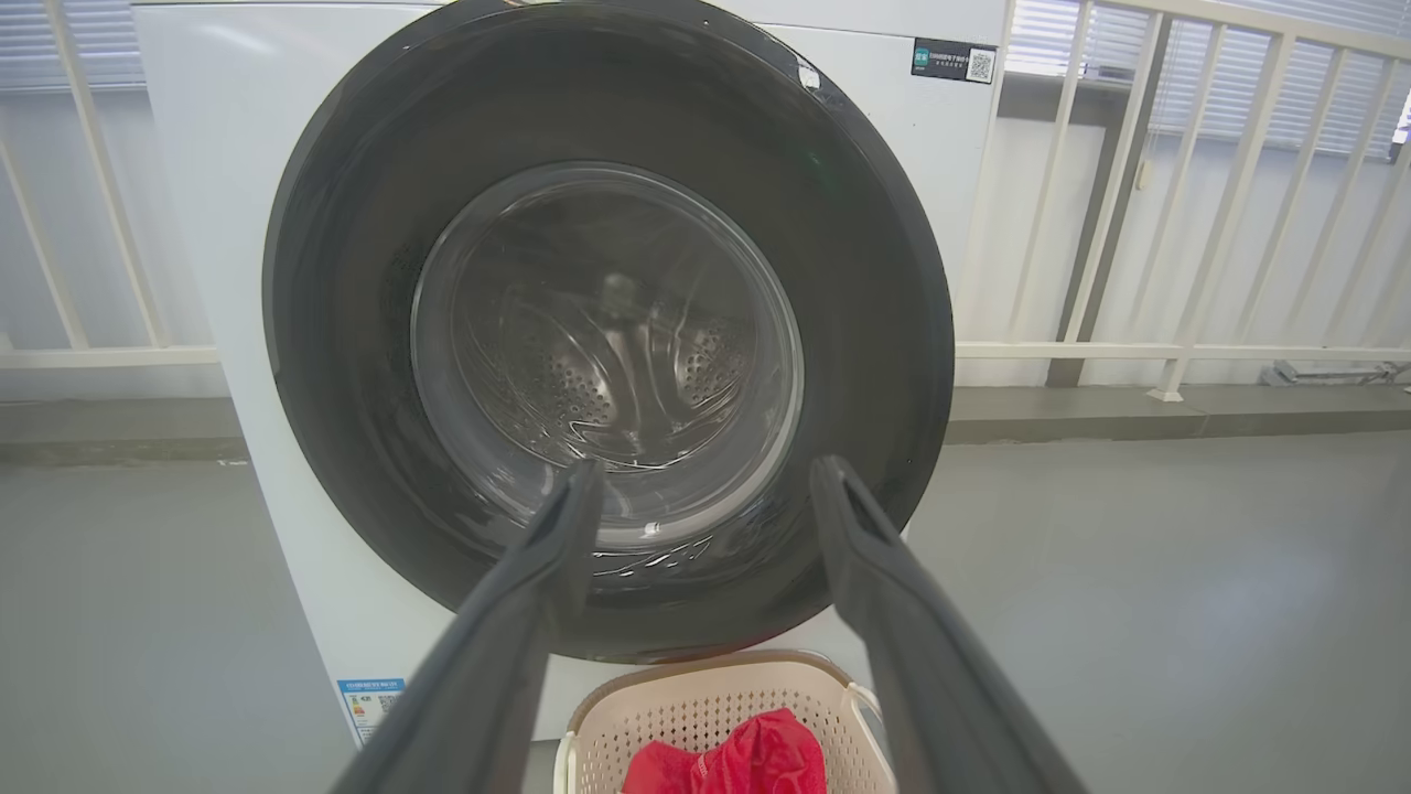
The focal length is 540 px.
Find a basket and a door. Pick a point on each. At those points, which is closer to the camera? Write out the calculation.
Basket: pixel (707, 690), depth ≈ 53.8 cm
Door: pixel (330, 332), depth ≈ 36.6 cm
Compare the depths: 36.6 < 53.8
Closer to the camera: door
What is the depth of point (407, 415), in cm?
41.6
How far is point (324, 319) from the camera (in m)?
0.361
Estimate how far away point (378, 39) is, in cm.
33.1
